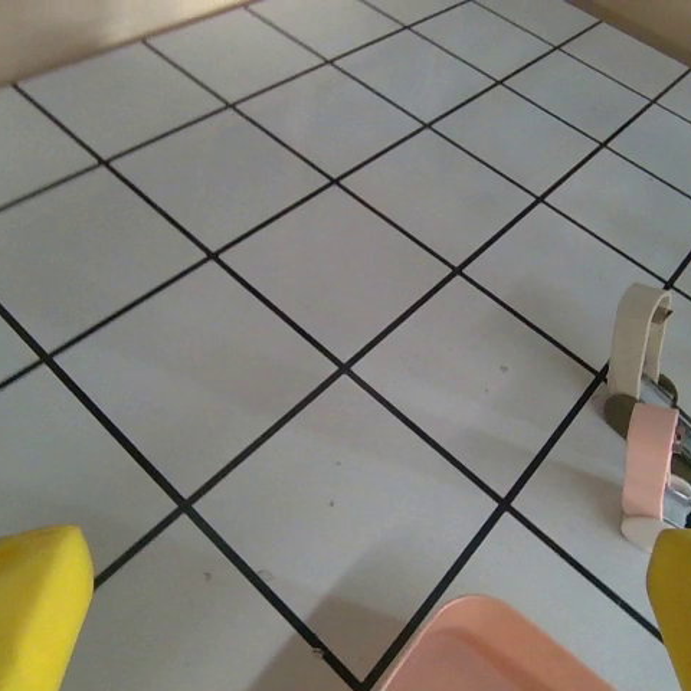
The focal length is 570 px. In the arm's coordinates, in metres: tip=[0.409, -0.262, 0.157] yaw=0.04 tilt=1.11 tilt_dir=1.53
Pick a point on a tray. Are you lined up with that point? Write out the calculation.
Tray: at (487, 655)
Where the gripper would land if lowered straight down: (303, 673)
Offset right in the image ≈ 0.070 m
Offset up in the image ≈ 0.007 m
Image right, in the arm's axes = (cos(yaw), sin(yaw)) = (cos(0.04), sin(0.04)) = (0.999, 0.040)
Image up, in the arm's axes = (-sin(yaw), cos(yaw)) = (-0.040, 0.999)
Move = offset right × image right + offset up × image up = 0.070 × (0.999, 0.040) + 0.007 × (-0.040, 0.999) = (0.070, 0.010) m
Target = tip + move = (0.409, -0.262) + (0.070, 0.010) = (0.479, -0.252) m
Length of the move = √(0.070² + 0.010²) = 0.071 m
Lined up (within 0.02 m)? 0.071 ≥ 0.02, so no
